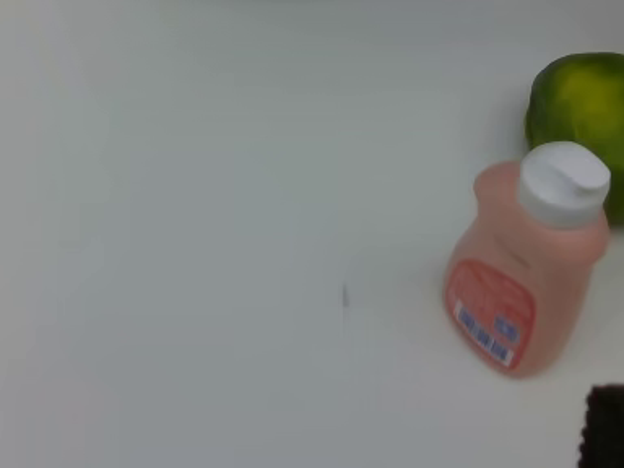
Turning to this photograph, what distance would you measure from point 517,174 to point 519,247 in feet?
0.085

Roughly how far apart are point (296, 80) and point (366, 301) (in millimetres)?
130

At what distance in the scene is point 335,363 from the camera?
401mm

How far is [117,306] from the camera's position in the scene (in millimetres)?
413

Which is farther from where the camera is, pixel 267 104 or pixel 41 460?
pixel 267 104

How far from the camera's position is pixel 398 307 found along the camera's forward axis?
416 millimetres

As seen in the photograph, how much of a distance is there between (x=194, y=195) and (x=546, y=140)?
0.514 ft

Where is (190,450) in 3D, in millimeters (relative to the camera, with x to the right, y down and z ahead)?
(-46, 82, 378)

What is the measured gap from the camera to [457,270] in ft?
1.272

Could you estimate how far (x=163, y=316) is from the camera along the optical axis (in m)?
0.411

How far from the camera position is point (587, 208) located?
333 millimetres

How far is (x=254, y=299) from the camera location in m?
0.416

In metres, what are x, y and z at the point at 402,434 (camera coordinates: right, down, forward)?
(0.034, 0.076, 0.385)

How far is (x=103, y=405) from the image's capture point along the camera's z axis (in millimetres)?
387

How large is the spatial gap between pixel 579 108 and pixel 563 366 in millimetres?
106

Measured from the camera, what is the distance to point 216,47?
0.501 metres

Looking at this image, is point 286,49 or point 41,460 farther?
point 286,49

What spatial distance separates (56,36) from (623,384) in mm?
317

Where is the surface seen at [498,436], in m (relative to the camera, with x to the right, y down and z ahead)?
(0.070, 0.076, 0.386)

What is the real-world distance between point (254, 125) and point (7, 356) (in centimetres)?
15.8

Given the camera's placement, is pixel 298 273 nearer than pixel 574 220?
No
